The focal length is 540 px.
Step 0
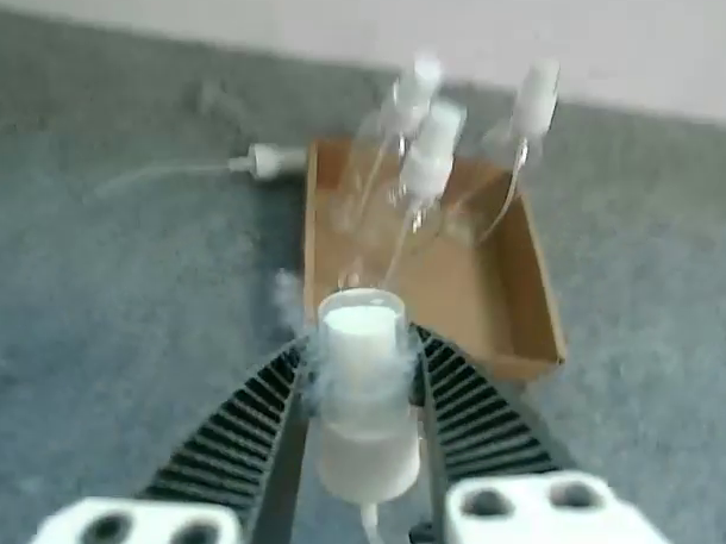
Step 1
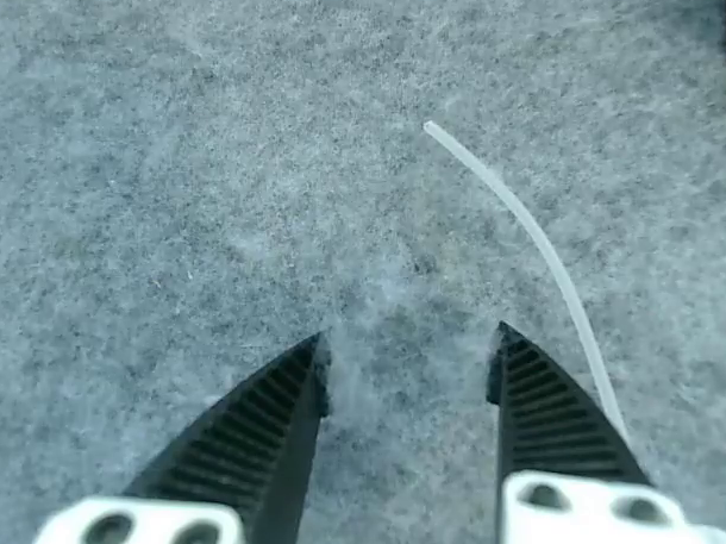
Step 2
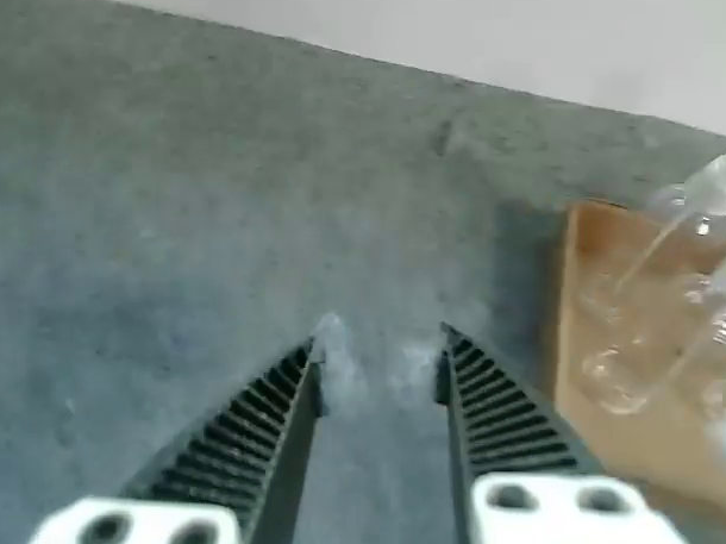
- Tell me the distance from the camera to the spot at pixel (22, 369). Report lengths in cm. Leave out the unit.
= 28.6
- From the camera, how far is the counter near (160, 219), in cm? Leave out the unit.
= 34.4
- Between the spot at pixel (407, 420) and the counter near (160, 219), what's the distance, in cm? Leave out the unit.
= 19.9
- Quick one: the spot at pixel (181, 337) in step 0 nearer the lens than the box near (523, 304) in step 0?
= Yes.
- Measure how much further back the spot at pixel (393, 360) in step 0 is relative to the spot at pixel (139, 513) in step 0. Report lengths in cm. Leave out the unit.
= 4.5
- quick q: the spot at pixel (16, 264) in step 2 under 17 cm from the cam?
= No.
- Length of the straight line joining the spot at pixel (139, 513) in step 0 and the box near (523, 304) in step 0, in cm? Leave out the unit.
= 31.0
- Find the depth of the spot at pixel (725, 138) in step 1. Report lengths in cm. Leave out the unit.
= 14.0
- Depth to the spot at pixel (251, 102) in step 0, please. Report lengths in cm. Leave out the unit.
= 42.0
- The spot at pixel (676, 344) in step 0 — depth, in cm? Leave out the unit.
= 38.0
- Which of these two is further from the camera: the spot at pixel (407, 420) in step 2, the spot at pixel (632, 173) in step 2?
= spot at pixel (632, 173) in step 2
